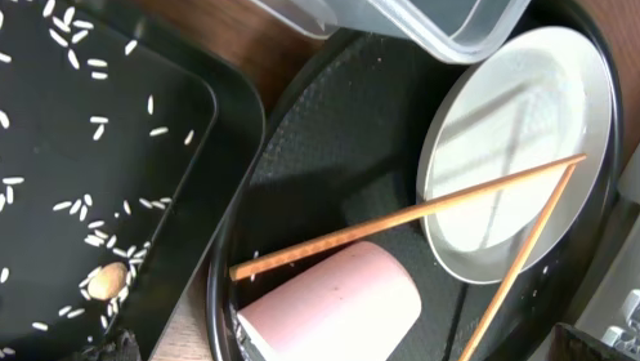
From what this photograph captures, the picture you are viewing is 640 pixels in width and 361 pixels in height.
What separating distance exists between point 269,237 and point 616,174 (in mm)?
320

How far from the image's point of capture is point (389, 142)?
255 millimetres

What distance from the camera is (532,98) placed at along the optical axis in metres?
0.295

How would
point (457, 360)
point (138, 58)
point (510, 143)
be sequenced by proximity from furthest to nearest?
point (457, 360) → point (510, 143) → point (138, 58)

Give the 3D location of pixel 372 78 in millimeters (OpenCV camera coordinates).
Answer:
(30, -57, 236)

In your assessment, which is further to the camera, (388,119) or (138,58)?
(388,119)

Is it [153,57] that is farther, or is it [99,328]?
[99,328]

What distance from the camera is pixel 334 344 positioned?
200mm

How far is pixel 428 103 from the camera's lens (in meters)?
0.259

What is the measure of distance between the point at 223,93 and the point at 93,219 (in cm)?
8.2

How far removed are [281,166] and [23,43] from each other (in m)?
0.118

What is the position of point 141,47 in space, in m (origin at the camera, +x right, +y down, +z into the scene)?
(-0.075, -0.056, 0.182)

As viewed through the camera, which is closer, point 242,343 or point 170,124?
point 170,124

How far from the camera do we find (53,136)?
17.7 centimetres

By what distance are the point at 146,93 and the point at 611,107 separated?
12.74 inches

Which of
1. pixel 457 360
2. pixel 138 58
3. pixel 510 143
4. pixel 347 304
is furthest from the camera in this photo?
pixel 457 360

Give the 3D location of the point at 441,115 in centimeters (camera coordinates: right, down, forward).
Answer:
(7.4, -3.9, 25.2)

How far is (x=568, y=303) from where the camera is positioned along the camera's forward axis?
395mm

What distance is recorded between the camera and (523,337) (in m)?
0.391

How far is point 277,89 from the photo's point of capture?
21.7cm

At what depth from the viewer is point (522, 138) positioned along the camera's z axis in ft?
0.999

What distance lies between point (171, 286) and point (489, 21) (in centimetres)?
16.6

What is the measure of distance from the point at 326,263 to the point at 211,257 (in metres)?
0.062
